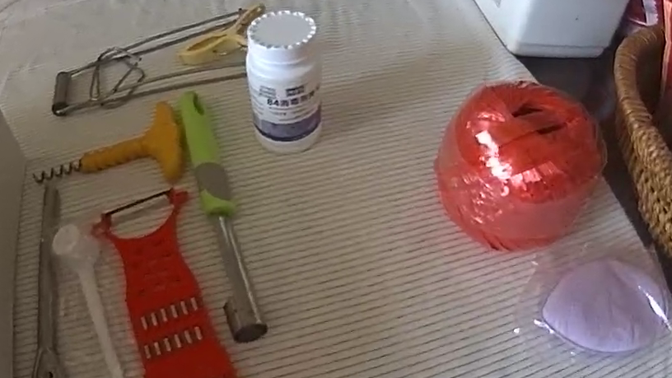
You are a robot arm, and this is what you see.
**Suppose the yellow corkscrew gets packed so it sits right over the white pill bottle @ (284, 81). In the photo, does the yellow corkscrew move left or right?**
right

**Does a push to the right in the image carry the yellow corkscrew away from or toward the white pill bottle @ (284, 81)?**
toward

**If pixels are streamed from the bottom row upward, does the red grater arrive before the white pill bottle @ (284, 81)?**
yes

